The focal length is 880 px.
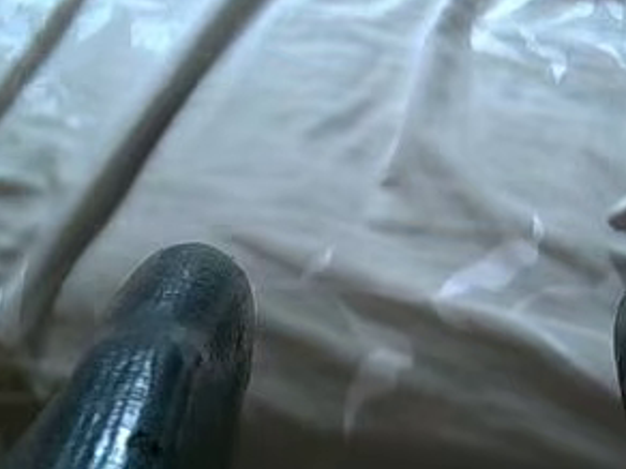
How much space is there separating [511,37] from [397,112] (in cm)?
9.1

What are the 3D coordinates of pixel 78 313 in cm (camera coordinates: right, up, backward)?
(-11.0, -3.8, -42.3)

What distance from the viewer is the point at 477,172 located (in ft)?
1.433

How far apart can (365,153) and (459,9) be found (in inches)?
5.10

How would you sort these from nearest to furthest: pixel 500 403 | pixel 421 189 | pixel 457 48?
pixel 500 403
pixel 421 189
pixel 457 48

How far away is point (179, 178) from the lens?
0.457m

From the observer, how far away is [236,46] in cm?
51.9

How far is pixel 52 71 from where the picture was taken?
1.699 feet

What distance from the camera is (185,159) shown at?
465 millimetres

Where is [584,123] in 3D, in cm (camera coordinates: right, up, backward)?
(14.6, 5.9, -45.6)

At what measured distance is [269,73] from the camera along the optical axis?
50.0cm

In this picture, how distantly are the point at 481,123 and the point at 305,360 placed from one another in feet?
0.533

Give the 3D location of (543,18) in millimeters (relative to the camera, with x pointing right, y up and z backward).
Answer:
(139, 129, -514)

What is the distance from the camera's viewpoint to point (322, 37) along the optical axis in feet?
1.697

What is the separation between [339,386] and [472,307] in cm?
6.9

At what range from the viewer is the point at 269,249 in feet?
1.381

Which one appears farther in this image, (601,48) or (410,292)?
(601,48)

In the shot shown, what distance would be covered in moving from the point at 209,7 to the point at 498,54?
0.177 m

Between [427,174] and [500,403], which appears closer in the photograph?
[500,403]

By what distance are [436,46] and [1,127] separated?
0.806 ft

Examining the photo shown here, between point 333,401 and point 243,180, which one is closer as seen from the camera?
point 333,401

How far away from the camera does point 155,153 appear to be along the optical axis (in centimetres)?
46.9

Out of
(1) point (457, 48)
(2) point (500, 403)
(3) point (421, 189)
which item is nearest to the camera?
(2) point (500, 403)
